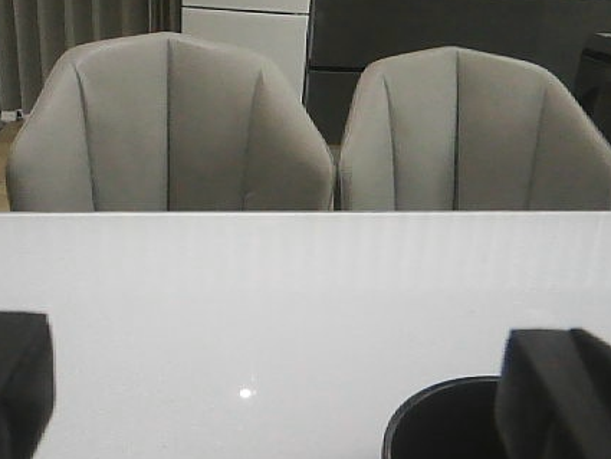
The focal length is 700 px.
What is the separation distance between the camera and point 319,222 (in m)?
0.880

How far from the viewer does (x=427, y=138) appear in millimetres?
1222

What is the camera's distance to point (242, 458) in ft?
1.590

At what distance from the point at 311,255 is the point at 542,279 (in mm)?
253

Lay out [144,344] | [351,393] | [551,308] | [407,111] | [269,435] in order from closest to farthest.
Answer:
[269,435] → [351,393] → [144,344] → [551,308] → [407,111]

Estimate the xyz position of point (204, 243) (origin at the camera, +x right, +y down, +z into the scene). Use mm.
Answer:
(-114, 16, 798)

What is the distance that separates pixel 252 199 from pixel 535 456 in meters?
1.047

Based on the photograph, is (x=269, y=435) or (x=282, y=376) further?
(x=282, y=376)

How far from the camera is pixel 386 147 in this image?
1175 millimetres

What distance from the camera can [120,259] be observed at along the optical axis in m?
0.743

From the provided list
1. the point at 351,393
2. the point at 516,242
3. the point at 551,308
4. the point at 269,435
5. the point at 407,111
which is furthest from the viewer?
the point at 407,111

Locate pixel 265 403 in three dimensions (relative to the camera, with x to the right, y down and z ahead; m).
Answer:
(-0.031, 0.132, 0.543)

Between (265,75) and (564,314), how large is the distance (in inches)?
24.69

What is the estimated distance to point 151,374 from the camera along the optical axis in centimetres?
56.4

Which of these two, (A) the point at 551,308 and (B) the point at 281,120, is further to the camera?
(B) the point at 281,120

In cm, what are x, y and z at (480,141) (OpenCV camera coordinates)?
(30.7, -15.4, 124.3)

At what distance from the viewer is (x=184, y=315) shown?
25.66 inches

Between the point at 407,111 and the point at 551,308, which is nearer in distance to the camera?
the point at 551,308

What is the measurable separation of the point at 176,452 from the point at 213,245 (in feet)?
1.109

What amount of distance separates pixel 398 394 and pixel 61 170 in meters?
0.654

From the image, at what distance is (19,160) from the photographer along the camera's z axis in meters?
0.959

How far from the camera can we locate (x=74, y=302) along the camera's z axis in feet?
2.154

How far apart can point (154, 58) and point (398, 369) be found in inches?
28.28
